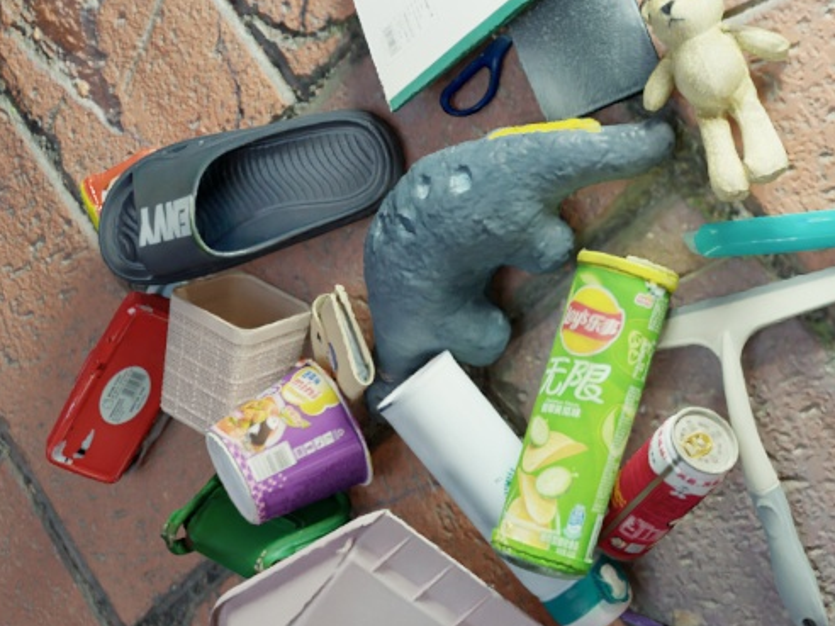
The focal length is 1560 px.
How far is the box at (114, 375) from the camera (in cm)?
137.3
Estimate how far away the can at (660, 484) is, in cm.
106.1
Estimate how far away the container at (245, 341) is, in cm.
127.7
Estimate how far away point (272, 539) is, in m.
1.225
